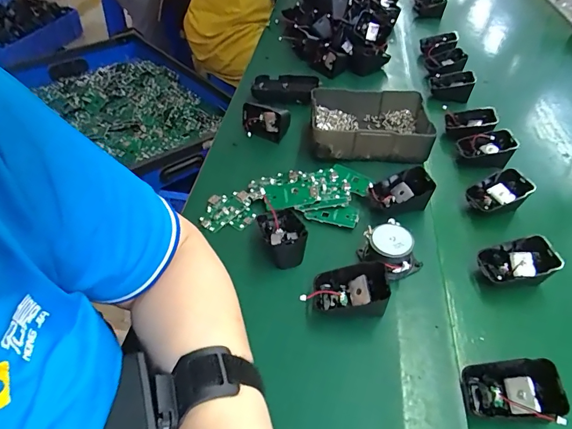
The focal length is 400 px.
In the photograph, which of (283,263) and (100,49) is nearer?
(283,263)

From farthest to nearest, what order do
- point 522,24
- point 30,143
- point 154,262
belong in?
point 522,24, point 154,262, point 30,143

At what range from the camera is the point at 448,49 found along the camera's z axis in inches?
28.27

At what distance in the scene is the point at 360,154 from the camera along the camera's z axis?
0.533 meters

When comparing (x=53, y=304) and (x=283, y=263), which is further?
(x=283, y=263)

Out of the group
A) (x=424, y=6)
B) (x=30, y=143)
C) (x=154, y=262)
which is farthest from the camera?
(x=424, y=6)

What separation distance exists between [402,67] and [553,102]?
2.105 ft

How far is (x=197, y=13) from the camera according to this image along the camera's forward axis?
1239mm

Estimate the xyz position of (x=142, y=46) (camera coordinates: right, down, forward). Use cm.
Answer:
(-43.1, -50.3, 121.9)

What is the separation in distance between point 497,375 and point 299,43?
0.667 meters

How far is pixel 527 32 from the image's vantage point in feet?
3.672

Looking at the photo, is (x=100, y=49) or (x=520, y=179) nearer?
(x=520, y=179)

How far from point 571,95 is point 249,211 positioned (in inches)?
40.26

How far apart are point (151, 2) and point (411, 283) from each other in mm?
1608

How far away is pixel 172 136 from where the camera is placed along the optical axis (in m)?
1.003

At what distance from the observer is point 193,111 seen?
1.043 m

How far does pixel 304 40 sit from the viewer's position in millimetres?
769

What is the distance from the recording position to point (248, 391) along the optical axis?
9.83 inches

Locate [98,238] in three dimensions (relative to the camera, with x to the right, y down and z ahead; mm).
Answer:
(-114, 15, 246)

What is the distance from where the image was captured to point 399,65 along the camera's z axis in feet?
2.445

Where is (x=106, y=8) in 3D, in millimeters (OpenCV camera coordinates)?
(-787, -901, 1786)

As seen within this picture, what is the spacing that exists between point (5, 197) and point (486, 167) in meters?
0.532

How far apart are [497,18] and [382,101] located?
900 mm
